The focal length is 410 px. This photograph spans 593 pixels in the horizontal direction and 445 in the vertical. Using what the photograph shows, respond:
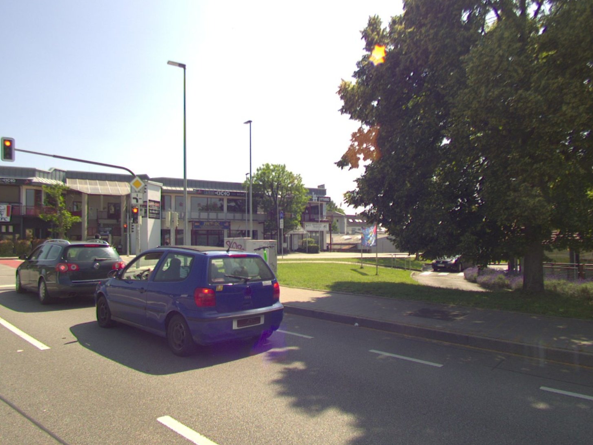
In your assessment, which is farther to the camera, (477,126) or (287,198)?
(287,198)

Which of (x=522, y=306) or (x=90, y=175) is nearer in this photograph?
(x=522, y=306)

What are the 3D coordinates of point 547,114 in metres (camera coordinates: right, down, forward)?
(4.38, -1.83, 7.49)

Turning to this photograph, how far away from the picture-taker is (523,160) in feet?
25.5

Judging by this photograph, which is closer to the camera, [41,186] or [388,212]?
[388,212]

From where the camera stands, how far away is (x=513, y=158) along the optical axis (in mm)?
7892

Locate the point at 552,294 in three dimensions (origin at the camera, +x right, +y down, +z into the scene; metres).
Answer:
(6.13, 1.69, 10.22)

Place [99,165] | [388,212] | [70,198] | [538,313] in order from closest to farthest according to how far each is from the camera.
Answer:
1. [538,313]
2. [388,212]
3. [99,165]
4. [70,198]

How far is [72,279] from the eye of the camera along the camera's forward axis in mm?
8643

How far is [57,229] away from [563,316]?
47.5 meters

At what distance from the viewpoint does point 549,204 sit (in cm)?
714

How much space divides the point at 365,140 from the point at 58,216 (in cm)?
4332

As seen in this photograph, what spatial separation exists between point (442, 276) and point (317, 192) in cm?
3553

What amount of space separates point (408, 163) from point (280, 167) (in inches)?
1575

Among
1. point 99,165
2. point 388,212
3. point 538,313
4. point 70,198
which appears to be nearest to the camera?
point 538,313

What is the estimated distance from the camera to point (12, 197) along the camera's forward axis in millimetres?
39505

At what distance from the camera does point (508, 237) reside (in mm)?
11981

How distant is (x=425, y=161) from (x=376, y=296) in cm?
373

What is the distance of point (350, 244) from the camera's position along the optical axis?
6320 centimetres

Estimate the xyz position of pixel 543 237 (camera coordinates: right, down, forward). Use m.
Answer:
(5.83, 0.36, 10.09)

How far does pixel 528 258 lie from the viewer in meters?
10.8

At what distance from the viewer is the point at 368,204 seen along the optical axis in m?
11.4

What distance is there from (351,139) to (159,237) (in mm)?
38537
